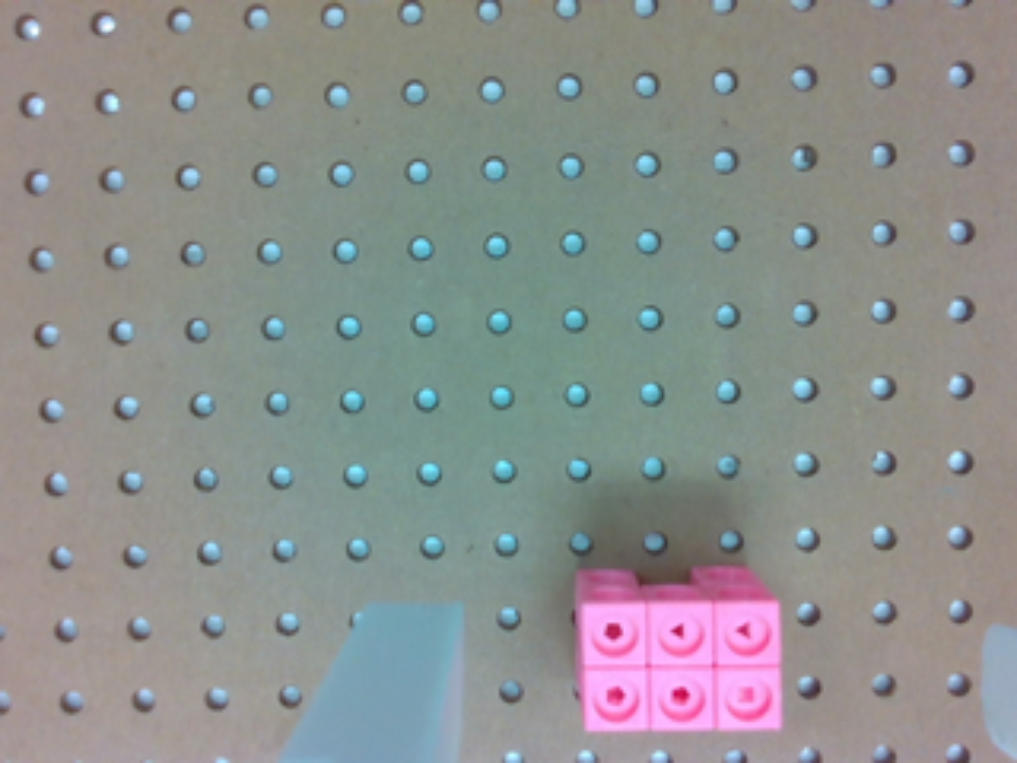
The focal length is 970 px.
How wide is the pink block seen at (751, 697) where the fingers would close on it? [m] 0.018
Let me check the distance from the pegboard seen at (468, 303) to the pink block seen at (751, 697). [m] 0.152
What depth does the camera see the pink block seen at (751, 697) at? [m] 0.295
